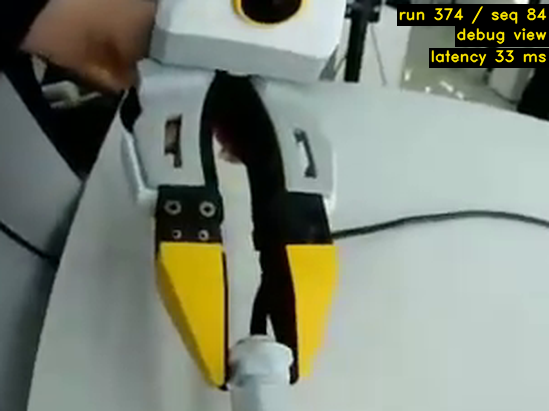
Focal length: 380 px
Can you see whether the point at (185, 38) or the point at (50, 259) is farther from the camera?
The point at (50, 259)
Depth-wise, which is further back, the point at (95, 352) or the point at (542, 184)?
The point at (542, 184)
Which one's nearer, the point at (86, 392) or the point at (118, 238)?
The point at (86, 392)
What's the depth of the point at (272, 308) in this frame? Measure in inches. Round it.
6 in
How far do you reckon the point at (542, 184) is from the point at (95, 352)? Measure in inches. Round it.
22 in
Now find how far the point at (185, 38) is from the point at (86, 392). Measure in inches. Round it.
7 in
